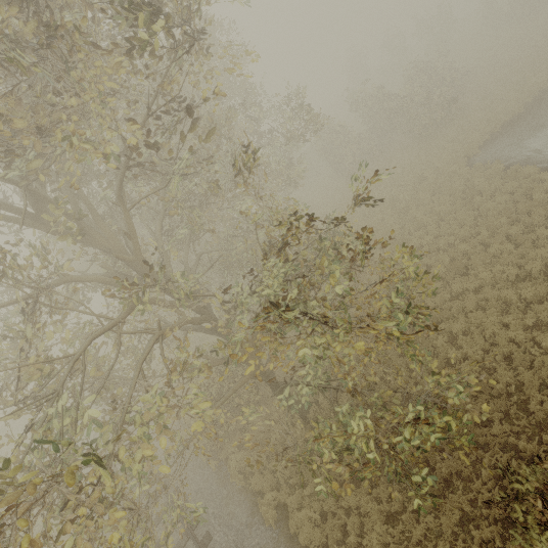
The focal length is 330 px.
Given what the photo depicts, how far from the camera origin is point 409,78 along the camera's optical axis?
90.9 feet

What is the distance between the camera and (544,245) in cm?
1262

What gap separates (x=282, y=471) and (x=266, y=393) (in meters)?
4.01

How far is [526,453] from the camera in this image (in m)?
8.72

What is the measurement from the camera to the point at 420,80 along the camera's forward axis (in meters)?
26.7

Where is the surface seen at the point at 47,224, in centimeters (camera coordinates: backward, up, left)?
(-874, 131, 587)

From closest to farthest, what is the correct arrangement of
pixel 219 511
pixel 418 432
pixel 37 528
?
pixel 418 432
pixel 219 511
pixel 37 528

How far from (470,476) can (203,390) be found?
9981 millimetres

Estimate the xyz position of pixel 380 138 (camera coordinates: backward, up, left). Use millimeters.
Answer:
(-28143, 11969, -9450)

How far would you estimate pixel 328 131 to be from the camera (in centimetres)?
2731

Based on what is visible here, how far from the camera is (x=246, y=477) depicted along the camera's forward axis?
13.7m

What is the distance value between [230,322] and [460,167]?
61.0 feet

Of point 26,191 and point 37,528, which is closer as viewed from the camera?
point 26,191

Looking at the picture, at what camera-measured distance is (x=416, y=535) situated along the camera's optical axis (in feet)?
28.7

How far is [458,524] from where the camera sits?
861cm

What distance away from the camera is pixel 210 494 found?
13674mm

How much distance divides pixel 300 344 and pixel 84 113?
5.83 metres

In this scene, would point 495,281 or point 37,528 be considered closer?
point 495,281

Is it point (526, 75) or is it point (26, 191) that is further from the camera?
point (526, 75)

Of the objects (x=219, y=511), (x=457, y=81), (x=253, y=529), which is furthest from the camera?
(x=457, y=81)

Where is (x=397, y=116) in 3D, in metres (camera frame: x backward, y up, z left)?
(-24.95, 12.41, -9.69)
